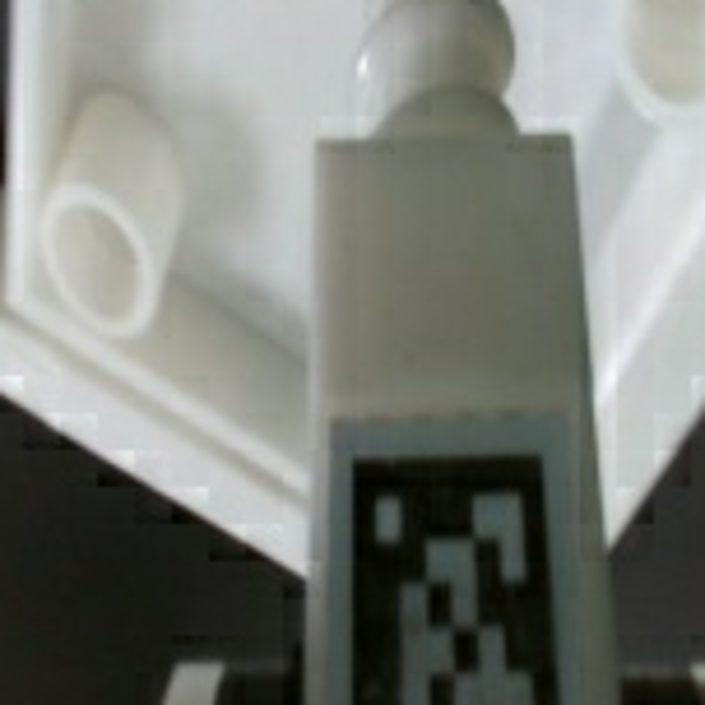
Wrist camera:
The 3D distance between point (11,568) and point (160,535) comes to 79 millimeters.
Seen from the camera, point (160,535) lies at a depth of 317 millimeters.
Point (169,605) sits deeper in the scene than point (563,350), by 265 millimeters.
